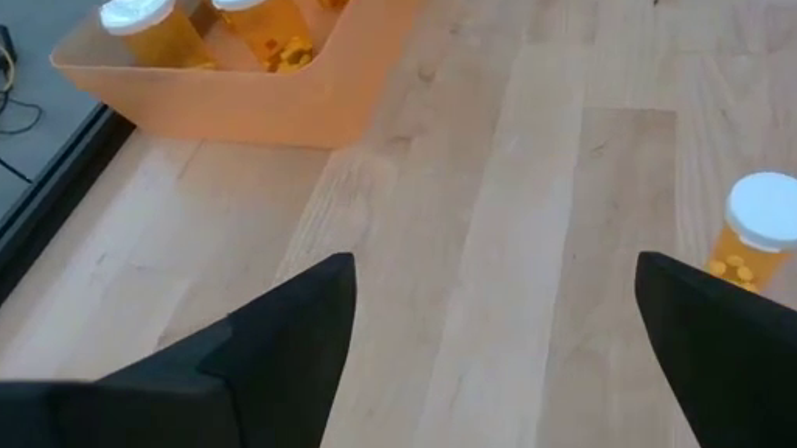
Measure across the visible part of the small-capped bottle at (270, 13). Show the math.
True span ≈ 4.0 cm
Edges: (235, 31), (294, 1)
Span in the image = √((294 − 235)² + (31 − 1)²) = 66 px
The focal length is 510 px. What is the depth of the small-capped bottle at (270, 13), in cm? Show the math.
Depth = focal length × true span ÷ span in the image = 510 × 4.0 ÷ 66 = 30.9 cm
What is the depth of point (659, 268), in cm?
9.8
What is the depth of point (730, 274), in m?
0.190
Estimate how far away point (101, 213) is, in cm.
30.4
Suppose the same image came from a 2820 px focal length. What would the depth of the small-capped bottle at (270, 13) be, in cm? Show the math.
Depth = focal length × true span ÷ span in the image = 2820 × 4.0 ÷ 66 = 170.9 cm
